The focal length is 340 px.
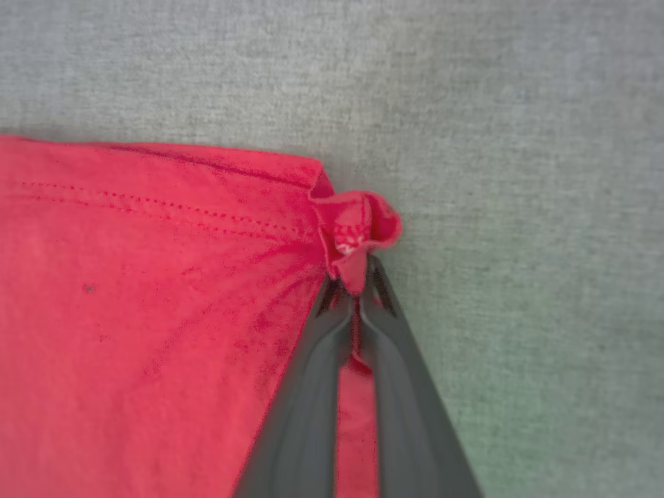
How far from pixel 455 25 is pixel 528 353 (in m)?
0.096

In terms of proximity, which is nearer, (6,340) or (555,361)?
(555,361)

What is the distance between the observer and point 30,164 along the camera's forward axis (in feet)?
0.369

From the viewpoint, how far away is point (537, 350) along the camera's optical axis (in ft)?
0.316

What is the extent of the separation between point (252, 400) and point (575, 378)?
10.0 cm

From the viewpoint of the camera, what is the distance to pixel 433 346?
0.101 m

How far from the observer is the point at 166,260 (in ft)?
0.365

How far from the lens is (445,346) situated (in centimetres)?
10.0

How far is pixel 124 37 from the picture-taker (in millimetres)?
105

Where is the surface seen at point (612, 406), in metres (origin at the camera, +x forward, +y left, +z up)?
(0.095, -0.085, -0.048)

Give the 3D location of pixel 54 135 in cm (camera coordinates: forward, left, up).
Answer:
(11.4, 9.2, 3.8)

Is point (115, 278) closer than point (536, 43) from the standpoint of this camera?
No

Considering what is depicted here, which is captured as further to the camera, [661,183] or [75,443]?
[75,443]

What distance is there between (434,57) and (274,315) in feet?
0.292

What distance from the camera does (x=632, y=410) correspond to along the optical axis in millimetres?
95

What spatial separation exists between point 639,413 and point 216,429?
13.4 centimetres

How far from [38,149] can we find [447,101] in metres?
0.130

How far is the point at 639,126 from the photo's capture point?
8.5cm

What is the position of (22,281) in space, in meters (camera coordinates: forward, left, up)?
(0.119, 0.108, -0.011)

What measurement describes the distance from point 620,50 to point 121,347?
0.177 meters

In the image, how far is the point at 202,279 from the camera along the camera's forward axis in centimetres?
11.0
